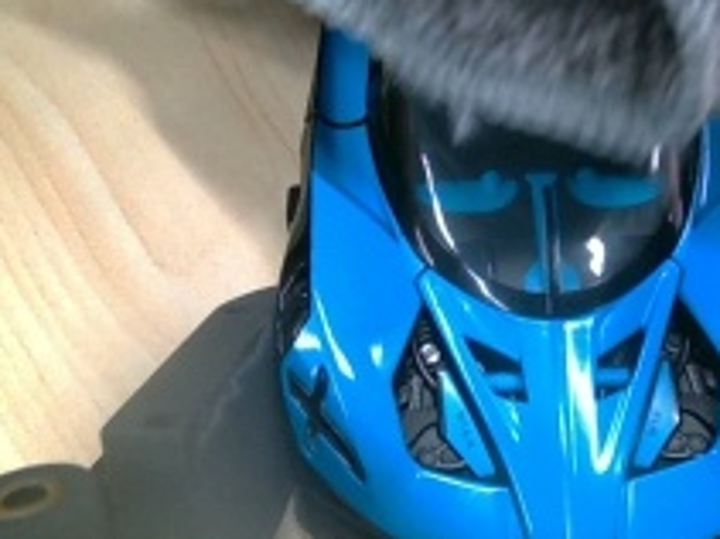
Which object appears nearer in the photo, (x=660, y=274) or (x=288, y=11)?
(x=660, y=274)

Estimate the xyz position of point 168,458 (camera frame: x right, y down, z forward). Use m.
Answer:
(-0.015, 0.016, 0.064)

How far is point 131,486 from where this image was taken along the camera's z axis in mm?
65

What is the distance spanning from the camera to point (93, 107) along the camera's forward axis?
0.149 m

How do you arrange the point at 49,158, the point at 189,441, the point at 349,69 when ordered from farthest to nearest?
1. the point at 49,158
2. the point at 349,69
3. the point at 189,441

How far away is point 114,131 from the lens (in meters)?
0.145

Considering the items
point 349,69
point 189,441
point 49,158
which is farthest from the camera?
point 49,158

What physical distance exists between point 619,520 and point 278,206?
0.081m

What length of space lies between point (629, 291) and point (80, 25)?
13.2cm

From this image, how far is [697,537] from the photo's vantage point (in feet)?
0.214

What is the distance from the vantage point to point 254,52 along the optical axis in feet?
0.495

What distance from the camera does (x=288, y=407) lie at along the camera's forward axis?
0.253 feet

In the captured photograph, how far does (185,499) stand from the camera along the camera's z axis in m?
0.065

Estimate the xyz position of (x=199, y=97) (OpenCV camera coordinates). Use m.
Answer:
(-0.029, -0.032, 0.146)

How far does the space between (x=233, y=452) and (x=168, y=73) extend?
9.8 cm

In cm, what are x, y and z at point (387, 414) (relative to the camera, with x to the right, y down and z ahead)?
(0.3, 1.4, 7.3)

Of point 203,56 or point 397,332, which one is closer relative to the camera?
point 397,332

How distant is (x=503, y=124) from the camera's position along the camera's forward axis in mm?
83

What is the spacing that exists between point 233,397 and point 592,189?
0.141ft

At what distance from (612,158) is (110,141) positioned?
97mm

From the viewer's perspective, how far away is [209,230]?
0.129 m

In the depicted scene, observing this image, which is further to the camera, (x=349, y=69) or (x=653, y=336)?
(x=349, y=69)
